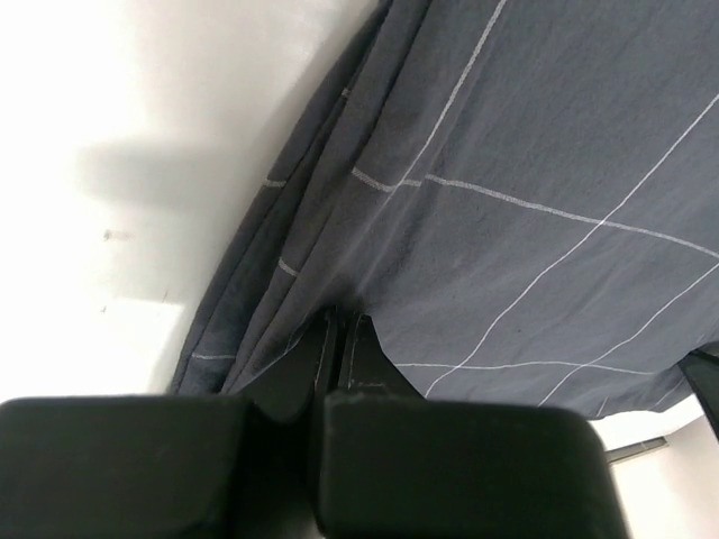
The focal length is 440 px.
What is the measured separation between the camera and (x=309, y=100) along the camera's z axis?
9.0 cm

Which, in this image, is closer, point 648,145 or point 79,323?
point 79,323

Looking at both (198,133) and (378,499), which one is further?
(198,133)

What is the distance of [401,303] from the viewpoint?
0.150 meters

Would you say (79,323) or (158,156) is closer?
(158,156)

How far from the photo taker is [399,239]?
5.01 inches

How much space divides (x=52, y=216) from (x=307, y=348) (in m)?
0.062

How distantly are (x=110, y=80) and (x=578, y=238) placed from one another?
0.147 meters

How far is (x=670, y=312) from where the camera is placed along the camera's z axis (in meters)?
0.238

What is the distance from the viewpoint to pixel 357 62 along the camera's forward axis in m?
0.087

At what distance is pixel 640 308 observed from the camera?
22.0cm

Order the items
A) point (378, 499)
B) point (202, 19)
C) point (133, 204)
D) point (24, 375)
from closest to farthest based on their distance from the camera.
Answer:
point (378, 499) < point (202, 19) < point (133, 204) < point (24, 375)

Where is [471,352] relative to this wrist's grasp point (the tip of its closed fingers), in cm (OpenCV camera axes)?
(5.6, 1.8, 4.7)

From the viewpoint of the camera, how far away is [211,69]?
80mm

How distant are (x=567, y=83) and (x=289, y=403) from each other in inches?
3.94

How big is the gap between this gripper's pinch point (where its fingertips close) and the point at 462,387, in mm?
102

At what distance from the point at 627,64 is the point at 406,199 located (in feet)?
0.214

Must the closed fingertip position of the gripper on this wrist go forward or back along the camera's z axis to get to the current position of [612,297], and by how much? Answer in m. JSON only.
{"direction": "forward", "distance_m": 0.052}

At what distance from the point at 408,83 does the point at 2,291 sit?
0.100 m

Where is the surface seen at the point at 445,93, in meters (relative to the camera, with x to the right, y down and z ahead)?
(0.018, -0.038, 0.093)

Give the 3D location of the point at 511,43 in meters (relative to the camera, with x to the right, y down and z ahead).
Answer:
(0.032, -0.049, 0.093)

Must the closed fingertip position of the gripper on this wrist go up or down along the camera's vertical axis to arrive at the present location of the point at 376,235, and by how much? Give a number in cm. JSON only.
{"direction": "up", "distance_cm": 2.7}

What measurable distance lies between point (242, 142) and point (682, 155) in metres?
0.139

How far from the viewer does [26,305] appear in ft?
0.339

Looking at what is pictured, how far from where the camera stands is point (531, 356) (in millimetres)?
221

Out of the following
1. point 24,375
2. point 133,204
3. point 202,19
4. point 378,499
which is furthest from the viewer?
point 24,375

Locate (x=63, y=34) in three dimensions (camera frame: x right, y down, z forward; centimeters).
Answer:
(-4.6, -3.8, 6.9)
